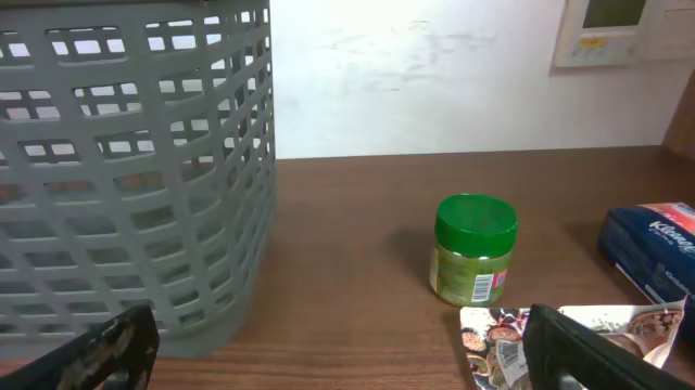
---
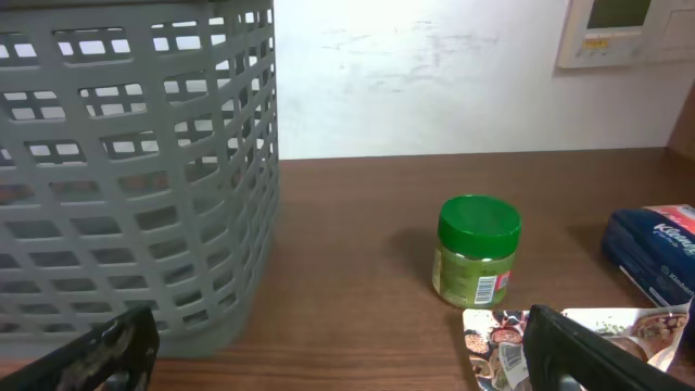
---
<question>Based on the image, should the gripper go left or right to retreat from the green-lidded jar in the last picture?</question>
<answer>left</answer>
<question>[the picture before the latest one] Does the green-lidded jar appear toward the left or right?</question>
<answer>right</answer>
